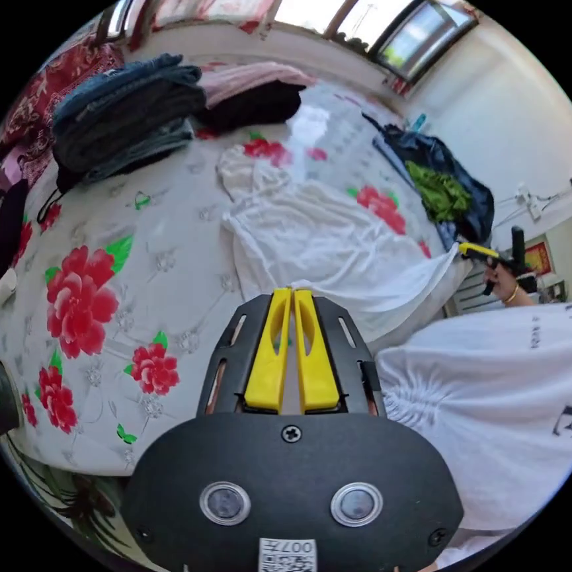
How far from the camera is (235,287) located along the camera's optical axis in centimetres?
31.5

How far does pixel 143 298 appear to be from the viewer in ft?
0.854

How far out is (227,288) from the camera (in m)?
0.311

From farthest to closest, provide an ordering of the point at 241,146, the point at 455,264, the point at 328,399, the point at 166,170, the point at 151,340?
the point at 455,264
the point at 241,146
the point at 166,170
the point at 151,340
the point at 328,399

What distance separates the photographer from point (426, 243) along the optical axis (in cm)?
55.8

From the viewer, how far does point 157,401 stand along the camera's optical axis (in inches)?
8.56

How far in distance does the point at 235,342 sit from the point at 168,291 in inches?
10.33

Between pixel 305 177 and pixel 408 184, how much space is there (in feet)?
1.916

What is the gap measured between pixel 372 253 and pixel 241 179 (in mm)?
363

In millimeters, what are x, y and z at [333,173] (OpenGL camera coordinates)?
(140, 341, -492)

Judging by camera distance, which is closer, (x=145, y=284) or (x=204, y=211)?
(x=145, y=284)

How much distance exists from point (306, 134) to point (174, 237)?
569 millimetres

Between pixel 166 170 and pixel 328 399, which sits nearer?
pixel 328 399

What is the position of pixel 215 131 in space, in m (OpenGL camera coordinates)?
(-0.214, 0.451, -0.416)

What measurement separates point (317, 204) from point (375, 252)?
0.190m

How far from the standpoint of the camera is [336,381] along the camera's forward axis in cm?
6.7

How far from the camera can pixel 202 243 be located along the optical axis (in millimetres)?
318

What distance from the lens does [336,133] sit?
0.602 m

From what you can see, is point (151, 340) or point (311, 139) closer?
point (151, 340)

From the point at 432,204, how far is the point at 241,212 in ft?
2.735

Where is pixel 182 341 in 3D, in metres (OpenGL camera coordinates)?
(-0.165, -0.087, -0.264)

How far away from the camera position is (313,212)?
0.415 meters

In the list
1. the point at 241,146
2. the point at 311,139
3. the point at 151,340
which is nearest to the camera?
the point at 151,340
